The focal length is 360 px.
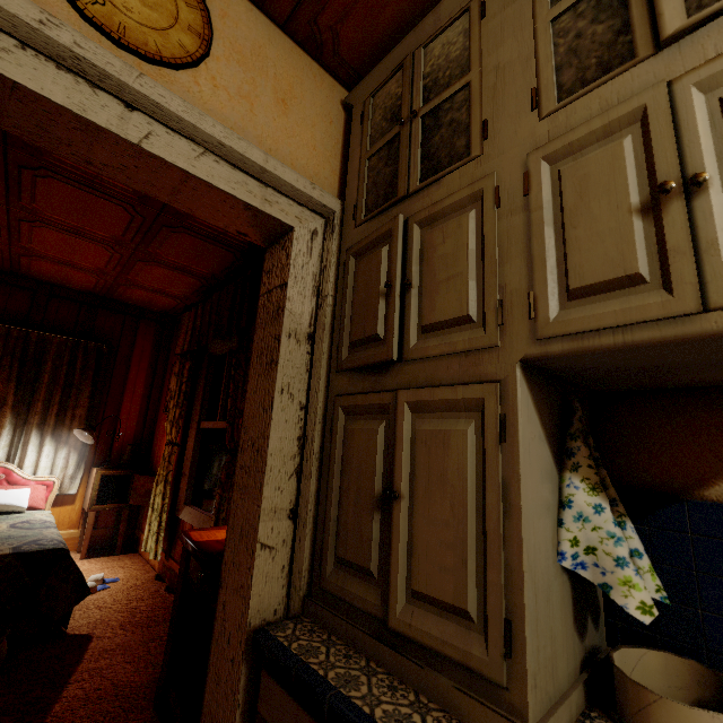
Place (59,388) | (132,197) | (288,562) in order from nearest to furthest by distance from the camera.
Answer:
(288,562), (132,197), (59,388)

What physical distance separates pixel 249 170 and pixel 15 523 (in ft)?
12.2

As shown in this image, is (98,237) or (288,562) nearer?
(288,562)

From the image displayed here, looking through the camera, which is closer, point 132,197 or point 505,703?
point 505,703

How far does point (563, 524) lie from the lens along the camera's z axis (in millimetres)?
834

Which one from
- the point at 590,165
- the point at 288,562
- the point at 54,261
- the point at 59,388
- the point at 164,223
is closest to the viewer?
the point at 590,165

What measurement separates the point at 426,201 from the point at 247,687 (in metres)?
1.53

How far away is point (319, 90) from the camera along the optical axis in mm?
1541

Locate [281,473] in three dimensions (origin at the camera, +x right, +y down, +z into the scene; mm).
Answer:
(-263, 372, 1195)

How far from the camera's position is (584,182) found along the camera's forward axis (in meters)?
0.77

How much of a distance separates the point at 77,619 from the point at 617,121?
12.9ft

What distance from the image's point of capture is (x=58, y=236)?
3117 mm

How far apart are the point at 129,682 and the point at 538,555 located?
2451mm

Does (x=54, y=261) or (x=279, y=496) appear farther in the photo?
(x=54, y=261)

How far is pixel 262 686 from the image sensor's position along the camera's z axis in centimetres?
95

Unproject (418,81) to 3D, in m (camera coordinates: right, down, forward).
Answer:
(0.20, -0.97, 1.26)

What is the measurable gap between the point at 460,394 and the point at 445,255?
40 centimetres

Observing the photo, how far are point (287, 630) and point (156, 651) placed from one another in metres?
1.96

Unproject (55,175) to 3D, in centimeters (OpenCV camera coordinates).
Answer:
(-199, -121, 236)

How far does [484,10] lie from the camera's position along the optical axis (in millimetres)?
1101

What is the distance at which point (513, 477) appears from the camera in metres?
0.76

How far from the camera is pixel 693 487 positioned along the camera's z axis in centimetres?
92

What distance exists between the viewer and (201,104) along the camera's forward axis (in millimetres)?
1167
